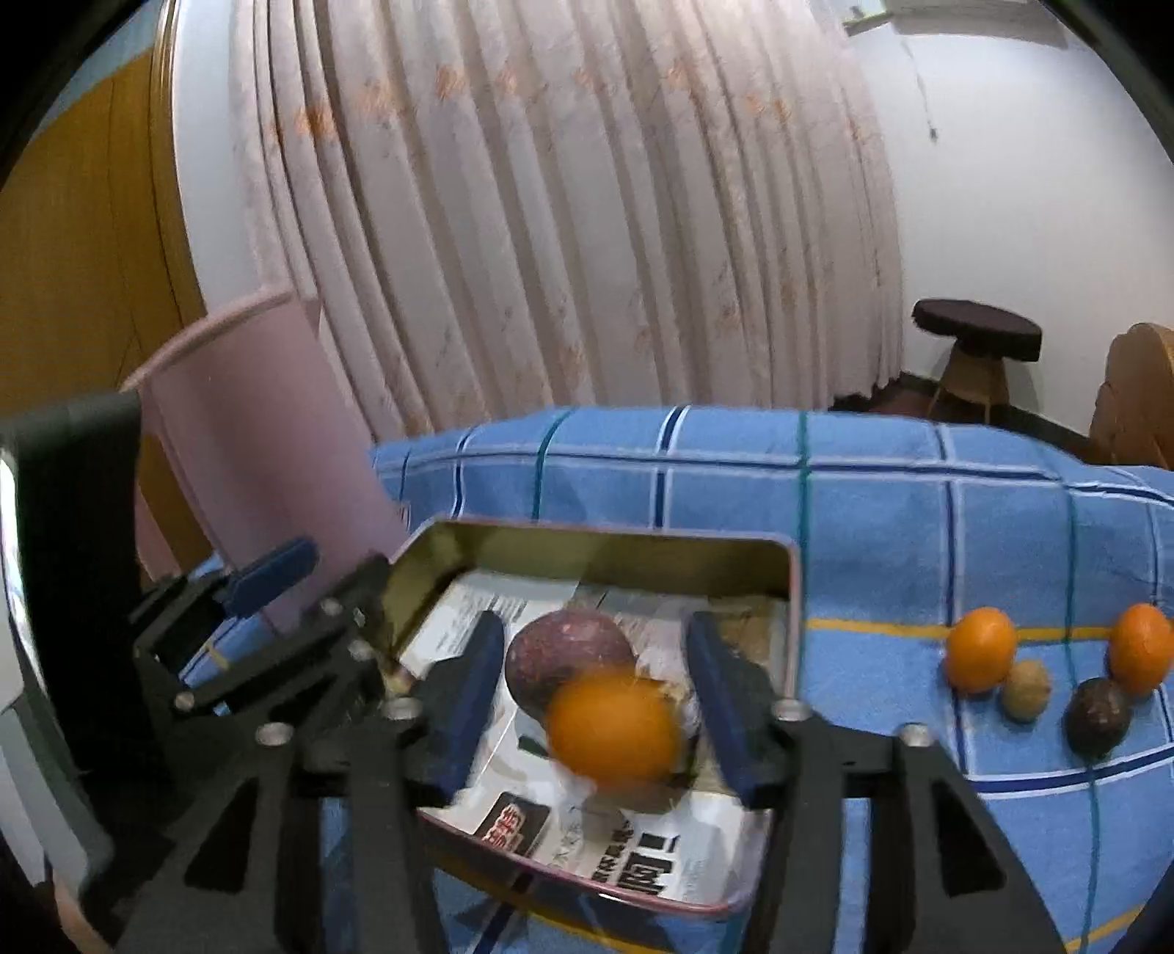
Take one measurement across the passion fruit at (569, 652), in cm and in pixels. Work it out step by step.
Physical span ≈ 4.8 cm
Edge pixels: (509, 689), (618, 624)
Span in pixels = √((618 - 509)² + (689 - 624)²) = 127 px
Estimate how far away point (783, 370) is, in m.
1.395
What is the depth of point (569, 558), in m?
0.235
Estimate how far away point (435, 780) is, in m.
0.061
